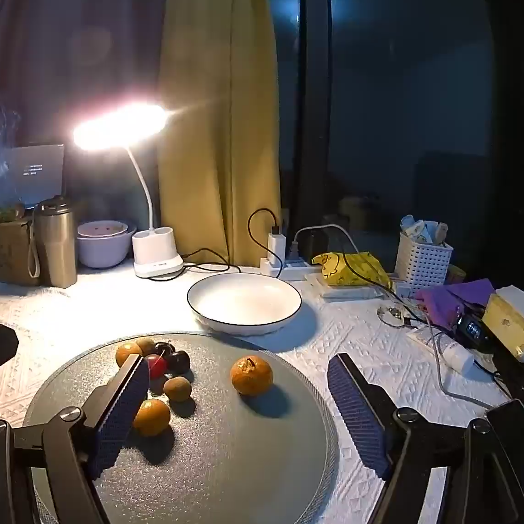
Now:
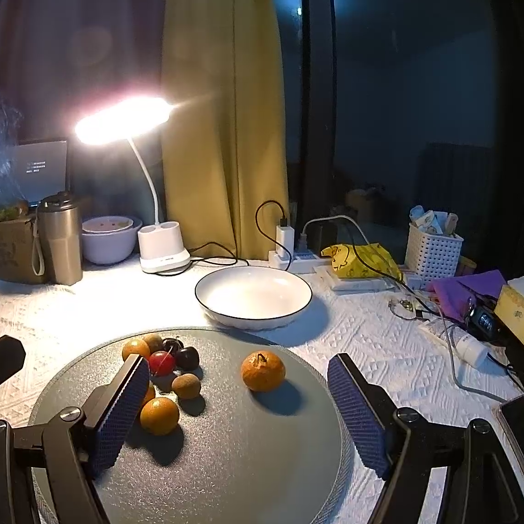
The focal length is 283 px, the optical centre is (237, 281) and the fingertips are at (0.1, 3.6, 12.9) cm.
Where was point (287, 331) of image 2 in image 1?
[276, 337]
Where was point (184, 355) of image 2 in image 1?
[176, 359]
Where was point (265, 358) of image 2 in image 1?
[253, 363]
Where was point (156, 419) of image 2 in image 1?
[147, 419]
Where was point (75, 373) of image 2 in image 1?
[69, 374]
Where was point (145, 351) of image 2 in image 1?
[139, 354]
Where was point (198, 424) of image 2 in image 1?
[188, 425]
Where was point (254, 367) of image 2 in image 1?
[242, 371]
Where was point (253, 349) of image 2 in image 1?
[242, 354]
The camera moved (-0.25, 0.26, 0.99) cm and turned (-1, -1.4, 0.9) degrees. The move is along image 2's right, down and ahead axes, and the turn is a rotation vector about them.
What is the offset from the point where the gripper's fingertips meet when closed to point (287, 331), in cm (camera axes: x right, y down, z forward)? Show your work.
In image 1: (276, 337)
Lens distortion: small
With the camera's turn undone = (276, 337) rotated by (1, 1.4, -0.9) degrees = (284, 331)
Shift in x = 284 - 287 = -3 px, too small to triangulate
Estimated depth ~ 37.9 cm
Right of the camera ~ 6.8 cm
Down from the camera ~ 6.9 cm
From the fingertips = (right, down, depth) - fingertips = (6.8, 6.9, 37.9) - (0.1, 3.6, 12.9) = (6.7, 3.3, 25.0) cm
Would the fingertips close on that exact spot? no
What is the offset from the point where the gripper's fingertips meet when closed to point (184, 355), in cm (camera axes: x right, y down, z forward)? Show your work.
In image 1: (176, 359)
Lens distortion: small
With the camera's turn undone = (176, 359) rotated by (1, 1.4, -0.9) degrees = (185, 354)
Shift in x = 185 - 184 = 1 px, too small to triangulate
Estimated depth ~ 29.3 cm
Right of the camera ~ -5.6 cm
Down from the camera ~ 8.0 cm
From the fingertips = (right, down, depth) - fingertips = (-5.6, 8.0, 29.3) - (0.1, 3.6, 12.9) = (-5.7, 4.4, 16.4) cm
Would the fingertips close on that exact spot? no
